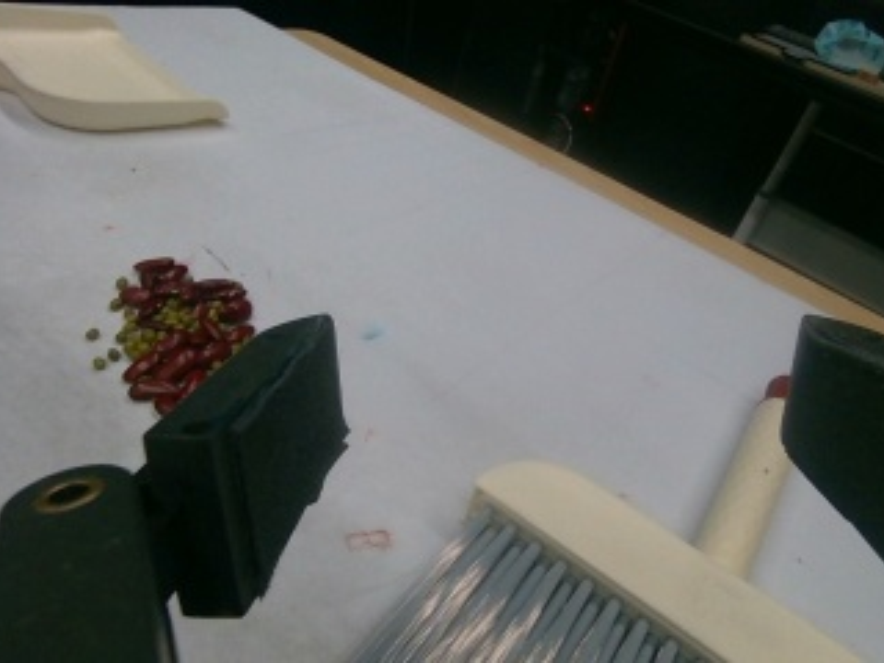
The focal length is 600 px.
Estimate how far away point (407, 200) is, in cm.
39.0
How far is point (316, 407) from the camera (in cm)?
8.8
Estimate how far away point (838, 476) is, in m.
0.09
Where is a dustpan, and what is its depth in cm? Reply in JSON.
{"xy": [53, 56], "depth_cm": 41.1}
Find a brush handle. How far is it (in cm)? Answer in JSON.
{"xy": [738, 517], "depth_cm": 23.8}
